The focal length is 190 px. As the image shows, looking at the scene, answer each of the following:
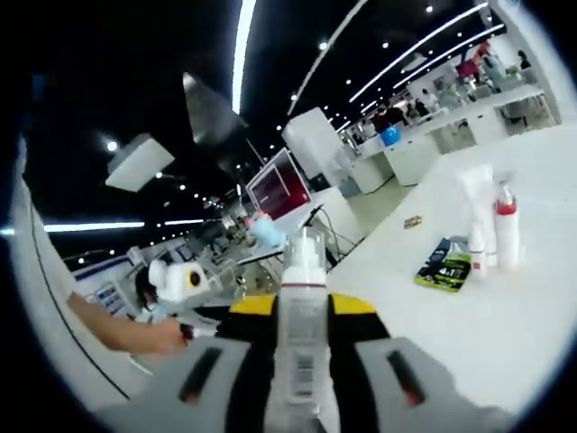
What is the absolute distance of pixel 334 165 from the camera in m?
4.465

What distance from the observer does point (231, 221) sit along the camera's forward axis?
201.24 inches

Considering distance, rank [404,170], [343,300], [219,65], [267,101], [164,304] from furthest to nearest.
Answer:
[267,101], [404,170], [219,65], [164,304], [343,300]

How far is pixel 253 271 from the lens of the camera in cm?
375.7

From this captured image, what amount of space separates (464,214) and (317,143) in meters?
4.365

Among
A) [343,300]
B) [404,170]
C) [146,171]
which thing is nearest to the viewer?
[343,300]

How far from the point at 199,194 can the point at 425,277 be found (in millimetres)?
5531

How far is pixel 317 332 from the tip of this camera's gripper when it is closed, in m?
0.040

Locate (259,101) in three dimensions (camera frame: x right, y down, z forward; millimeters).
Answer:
(-799, -2066, 3079)

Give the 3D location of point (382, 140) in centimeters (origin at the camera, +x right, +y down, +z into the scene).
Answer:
(137.5, -120.1, 284.6)

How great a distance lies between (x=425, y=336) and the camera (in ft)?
0.649

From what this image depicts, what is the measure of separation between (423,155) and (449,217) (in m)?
2.478

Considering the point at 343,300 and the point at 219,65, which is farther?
the point at 219,65

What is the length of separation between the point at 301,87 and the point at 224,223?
13.250 feet

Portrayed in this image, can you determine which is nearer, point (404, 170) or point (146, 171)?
point (146, 171)

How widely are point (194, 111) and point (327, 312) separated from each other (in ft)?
2.644

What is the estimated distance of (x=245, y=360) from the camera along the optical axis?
0.170 ft

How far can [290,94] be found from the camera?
343.1 centimetres

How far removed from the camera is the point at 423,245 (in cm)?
40.0

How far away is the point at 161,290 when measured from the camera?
0.180m

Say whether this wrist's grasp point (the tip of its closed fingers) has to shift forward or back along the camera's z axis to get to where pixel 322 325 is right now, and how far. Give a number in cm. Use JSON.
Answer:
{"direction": "back", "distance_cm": 3.6}

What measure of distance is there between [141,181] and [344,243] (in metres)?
3.126

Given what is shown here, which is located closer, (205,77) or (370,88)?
(205,77)

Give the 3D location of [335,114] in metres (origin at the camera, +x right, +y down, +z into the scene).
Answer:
(0.983, -2.785, 4.876)

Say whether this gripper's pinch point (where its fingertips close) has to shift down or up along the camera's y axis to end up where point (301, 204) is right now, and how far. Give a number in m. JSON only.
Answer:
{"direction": "up", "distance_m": 0.081}

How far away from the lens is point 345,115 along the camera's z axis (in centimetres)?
489.1

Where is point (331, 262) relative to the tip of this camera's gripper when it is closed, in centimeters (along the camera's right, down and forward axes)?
(13.8, 20.4, 78.9)
